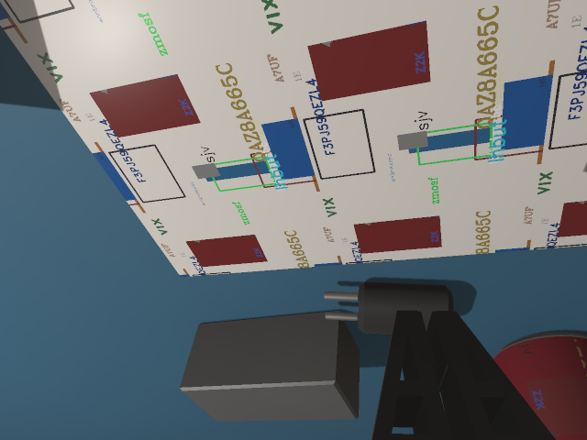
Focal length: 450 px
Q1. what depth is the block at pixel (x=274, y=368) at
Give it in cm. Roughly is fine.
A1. 25

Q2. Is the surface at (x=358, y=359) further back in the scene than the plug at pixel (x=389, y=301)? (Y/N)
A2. Y

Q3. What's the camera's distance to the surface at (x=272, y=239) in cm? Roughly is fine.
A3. 22

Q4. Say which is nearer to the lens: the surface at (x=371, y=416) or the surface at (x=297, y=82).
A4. surface at (x=297, y=82)

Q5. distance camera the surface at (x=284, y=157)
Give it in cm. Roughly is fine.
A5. 19

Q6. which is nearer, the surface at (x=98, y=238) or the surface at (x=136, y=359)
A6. surface at (x=98, y=238)

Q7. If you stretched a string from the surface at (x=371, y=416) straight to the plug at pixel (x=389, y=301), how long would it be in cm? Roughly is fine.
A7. 19

